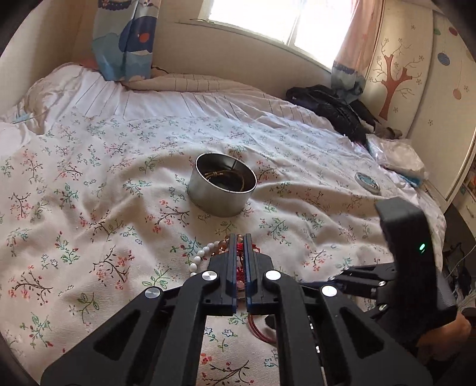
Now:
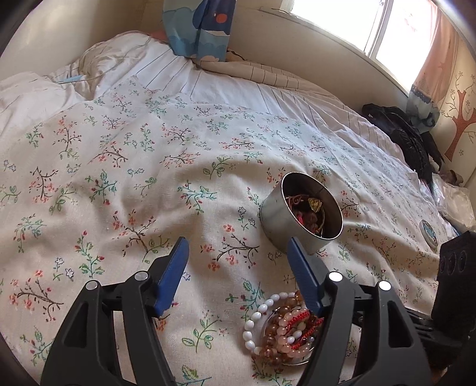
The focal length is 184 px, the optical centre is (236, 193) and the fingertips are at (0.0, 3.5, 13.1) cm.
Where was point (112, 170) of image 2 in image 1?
[73, 182]
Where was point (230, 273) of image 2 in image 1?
[169, 231]
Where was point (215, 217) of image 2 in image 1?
[152, 196]
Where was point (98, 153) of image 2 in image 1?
[60, 173]
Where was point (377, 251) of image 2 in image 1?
[304, 201]
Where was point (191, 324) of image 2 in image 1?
[147, 272]
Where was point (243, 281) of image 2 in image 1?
[180, 235]
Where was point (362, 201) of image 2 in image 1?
[280, 166]
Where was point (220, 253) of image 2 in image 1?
[159, 219]
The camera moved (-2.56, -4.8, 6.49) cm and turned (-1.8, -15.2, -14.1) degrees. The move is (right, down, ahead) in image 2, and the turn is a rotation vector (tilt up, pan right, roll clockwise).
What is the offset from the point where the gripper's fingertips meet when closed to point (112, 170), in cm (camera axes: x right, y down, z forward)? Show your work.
Match in image 1: (73, 182)
Lens distortion: too large to triangulate
Depth ≈ 18.8 cm
Right of the camera ≈ -15.2 cm
Down from the camera ≈ -2.9 cm
From the fingertips = (right, down, depth) - fingertips = (-15.2, -2.9, 18.8) - (0.0, 3.5, 13.1) = (-15.2, -6.4, 5.7) cm
Would the fingertips close on that exact spot? no
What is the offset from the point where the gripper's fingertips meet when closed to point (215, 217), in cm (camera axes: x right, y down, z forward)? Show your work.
Match in image 1: (152, 196)
Lens distortion: small
With the camera's turn undone = (152, 196) rotated by (1.8, 15.2, 14.1) degrees = (208, 177)
Disparity in y = 177 - 217 = -40 px
Pixels from centre = 177 - 193 = -16 px
Depth = (focal length * move down - pixels from centre * move ahead) / disparity = (184 * (-4.8) - (-16) * 6.49) / (-40) = (-883.2 - (-103.84)) / (-40) = -779.36 / (-40) = 19.5 cm
Right of the camera = (x - centre x) * depth / focal length = (215 - 236) * 19.5 / 184 = -2.2 cm
Down from the camera = (y - centre y) * depth / focal length = (217 - 193) * 19.5 / 184 = 2.5 cm
From the fingertips = (right, down, depth) - fingertips = (-2.2, 2.5, 19.5) - (0.0, 3.5, 13.1) = (-2.2, -1.0, 6.4) cm
Would the fingertips close on that exact spot? no
